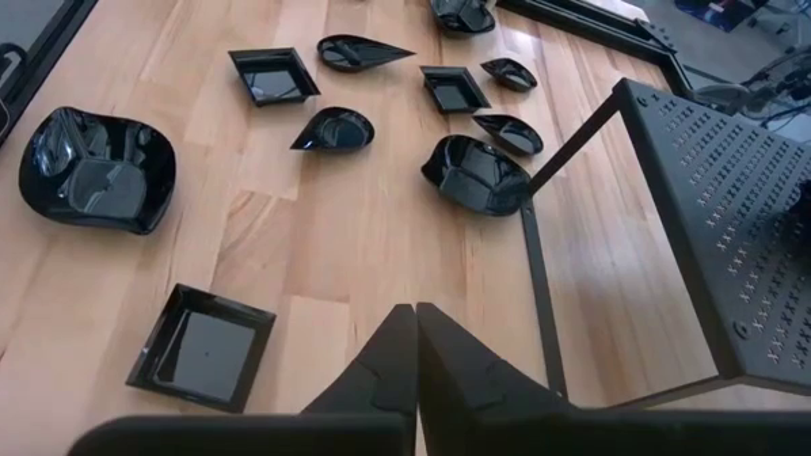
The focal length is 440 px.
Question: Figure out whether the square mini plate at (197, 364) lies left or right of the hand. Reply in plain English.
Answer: Relative to the end effector, the square mini plate at (197, 364) falls on the left.

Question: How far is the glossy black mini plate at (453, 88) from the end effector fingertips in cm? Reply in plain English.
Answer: Distance from the claw tips to the glossy black mini plate at (453, 88) is estimated at 40.6 centimetres.

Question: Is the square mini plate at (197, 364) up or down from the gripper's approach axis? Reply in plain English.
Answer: To aim directly at the square mini plate at (197, 364), the end effector must shift, in its own frame, down.

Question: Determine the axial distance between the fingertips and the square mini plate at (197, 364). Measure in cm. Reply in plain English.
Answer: The square mini plate at (197, 364) lies ahead of the gripper tips, along the gripper axis, by 11.6 centimetres.

